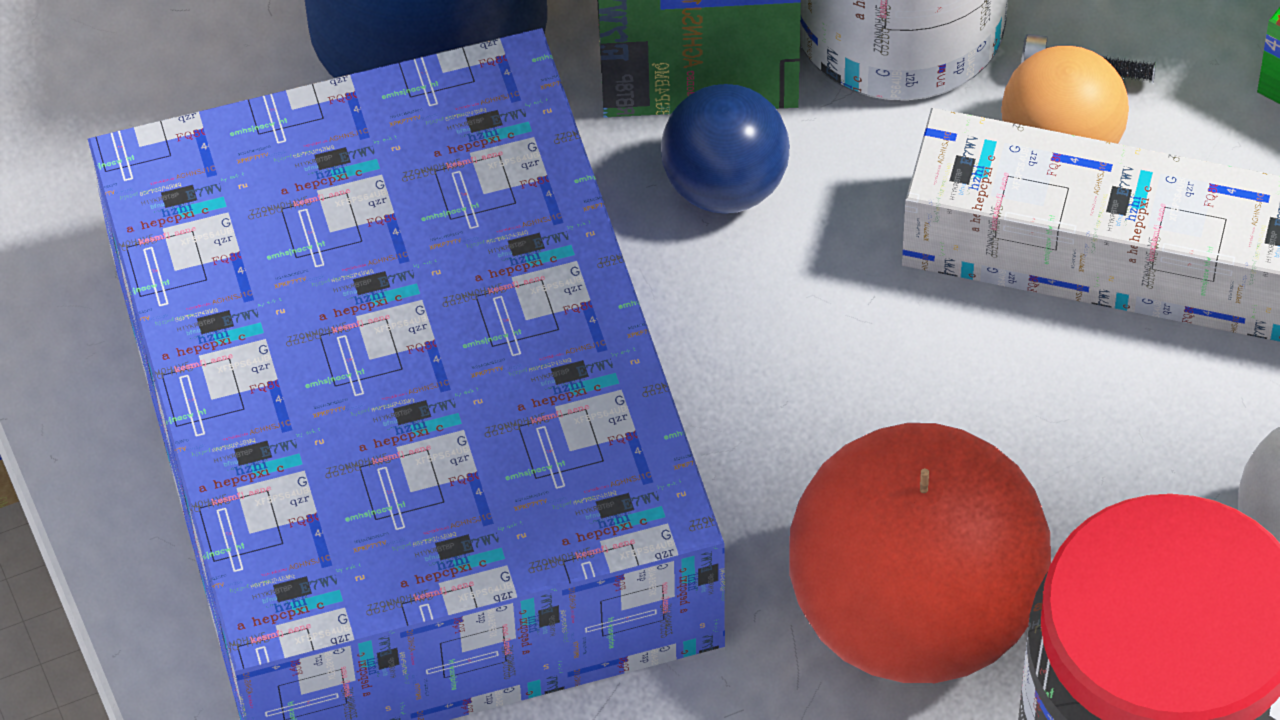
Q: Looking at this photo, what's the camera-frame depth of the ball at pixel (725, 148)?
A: about 1.46 m
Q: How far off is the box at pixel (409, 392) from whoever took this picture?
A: about 1.38 m
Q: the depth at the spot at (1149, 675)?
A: about 1.23 m
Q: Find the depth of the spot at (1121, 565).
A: about 1.25 m
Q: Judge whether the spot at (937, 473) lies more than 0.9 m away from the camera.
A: yes
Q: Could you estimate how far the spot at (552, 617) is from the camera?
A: about 1.35 m
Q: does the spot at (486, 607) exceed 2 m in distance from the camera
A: no
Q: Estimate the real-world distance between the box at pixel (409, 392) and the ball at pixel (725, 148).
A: about 0.15 m
